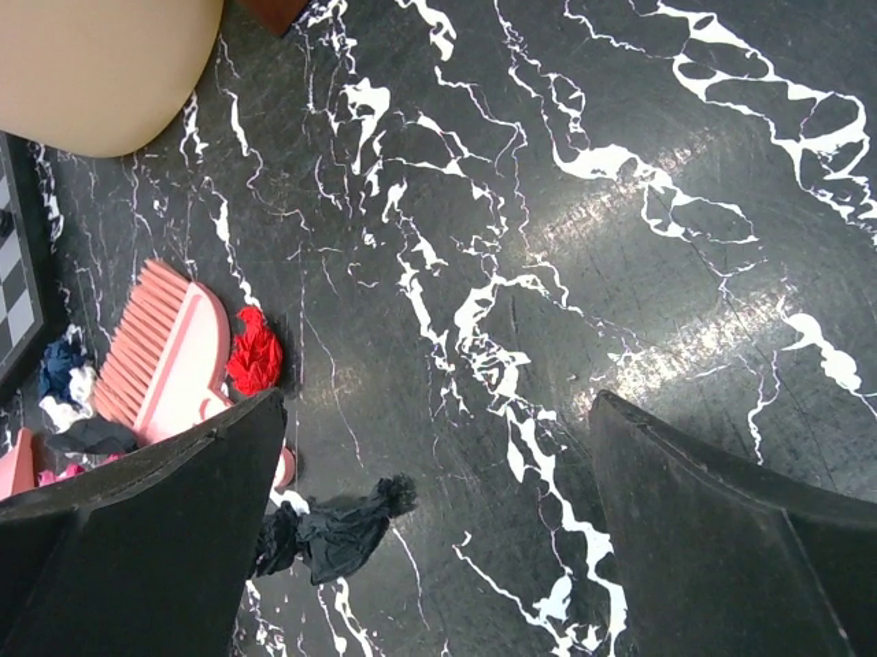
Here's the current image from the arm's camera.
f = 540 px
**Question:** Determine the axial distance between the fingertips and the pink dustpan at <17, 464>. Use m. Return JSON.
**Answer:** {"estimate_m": 0.107}

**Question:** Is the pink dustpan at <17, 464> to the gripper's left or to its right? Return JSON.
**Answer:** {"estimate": "left"}

